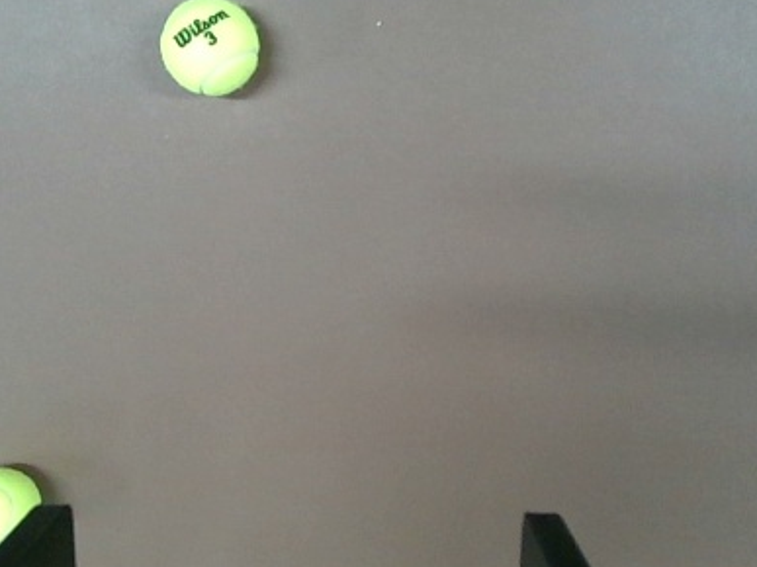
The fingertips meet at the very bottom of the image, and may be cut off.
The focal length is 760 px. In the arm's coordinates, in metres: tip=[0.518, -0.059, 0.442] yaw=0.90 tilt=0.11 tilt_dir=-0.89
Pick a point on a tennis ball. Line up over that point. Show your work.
Tennis ball: pixel (208, 43)
Going straight down, the gripper lands at: (347, 235)
Offset right in the picture ≈ -0.090 m
Offset up in the picture ≈ 0.143 m
Picture right, in the arm's axes = (cos(yaw), sin(yaw)) = (cos(0.90), sin(0.90)) = (0.622, 0.783)
Picture up, in the arm's axes = (-sin(yaw), cos(yaw)) = (-0.783, 0.622)
Move = offset right × picture right + offset up × picture up = -0.090 × (0.622, 0.783) + 0.143 × (-0.783, 0.622) = (-0.168, 0.018) m
New position = tip + move = (0.518, -0.059) + (-0.168, 0.018) = (0.350, -0.041) m
Length of the move = √((-0.168)² + 0.018²) = 0.169 m
Already lined up (within 0.02 m)? 0.169 ≥ 0.02, so no
